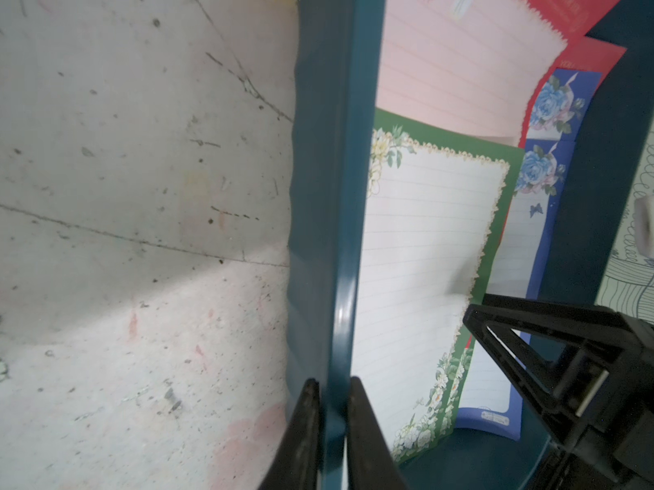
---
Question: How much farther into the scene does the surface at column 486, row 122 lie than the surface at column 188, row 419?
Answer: 31 mm

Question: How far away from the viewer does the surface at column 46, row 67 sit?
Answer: 83 mm

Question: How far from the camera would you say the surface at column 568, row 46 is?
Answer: 168 mm

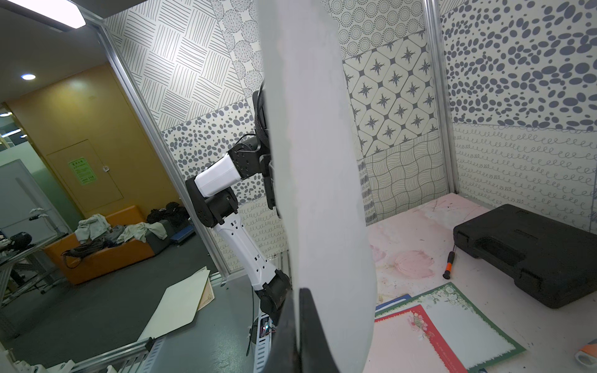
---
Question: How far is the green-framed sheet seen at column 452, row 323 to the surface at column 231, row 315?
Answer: 614 mm

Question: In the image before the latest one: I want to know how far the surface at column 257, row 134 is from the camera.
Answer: 118 mm

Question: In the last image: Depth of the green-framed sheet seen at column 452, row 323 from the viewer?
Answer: 455 mm

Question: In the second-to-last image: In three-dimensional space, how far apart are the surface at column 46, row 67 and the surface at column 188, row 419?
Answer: 140 mm

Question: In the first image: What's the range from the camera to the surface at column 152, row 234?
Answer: 109 mm

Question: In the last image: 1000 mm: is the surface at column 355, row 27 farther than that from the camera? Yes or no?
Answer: no

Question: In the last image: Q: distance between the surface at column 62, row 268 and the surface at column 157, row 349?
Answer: 4064 mm

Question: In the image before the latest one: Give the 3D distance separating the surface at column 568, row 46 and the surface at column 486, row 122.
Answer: 71 mm

